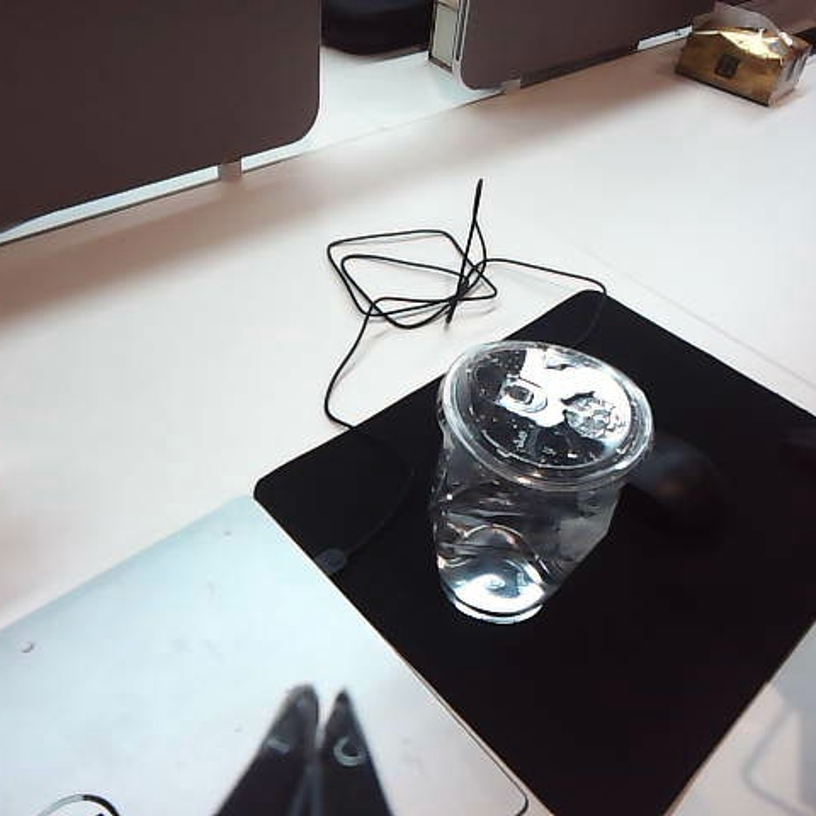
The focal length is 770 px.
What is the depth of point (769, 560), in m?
0.48
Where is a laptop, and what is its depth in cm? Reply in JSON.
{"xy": [148, 682], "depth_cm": 37.6}
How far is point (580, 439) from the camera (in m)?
0.34
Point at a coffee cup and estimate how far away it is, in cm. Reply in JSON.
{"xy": [529, 493], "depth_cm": 34.2}
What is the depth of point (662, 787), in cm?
37.6
